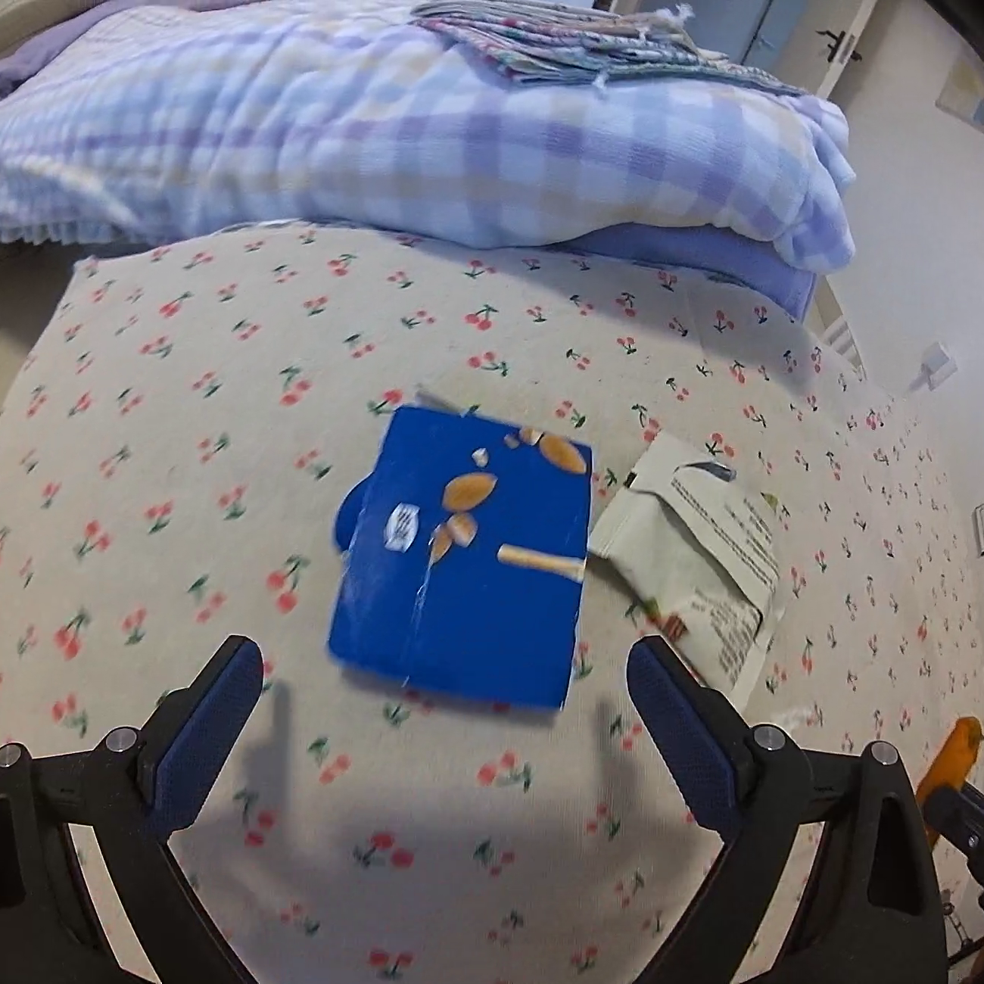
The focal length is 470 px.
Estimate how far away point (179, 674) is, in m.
0.126
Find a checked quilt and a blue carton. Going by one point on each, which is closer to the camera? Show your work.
Checked quilt: at (387, 129), depth ~ 18.0 cm
Blue carton: at (463, 561), depth ~ 13.6 cm
Depths: 13.6 < 18.0
Closer: blue carton
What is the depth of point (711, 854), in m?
0.122
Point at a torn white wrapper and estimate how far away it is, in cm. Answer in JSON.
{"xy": [698, 546], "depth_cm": 15.9}
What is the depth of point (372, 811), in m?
0.120
